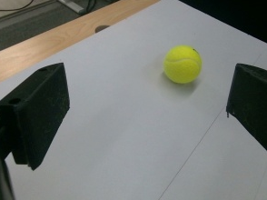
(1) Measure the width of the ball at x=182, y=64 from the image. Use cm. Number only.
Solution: 6
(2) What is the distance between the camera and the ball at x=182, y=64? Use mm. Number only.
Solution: 321
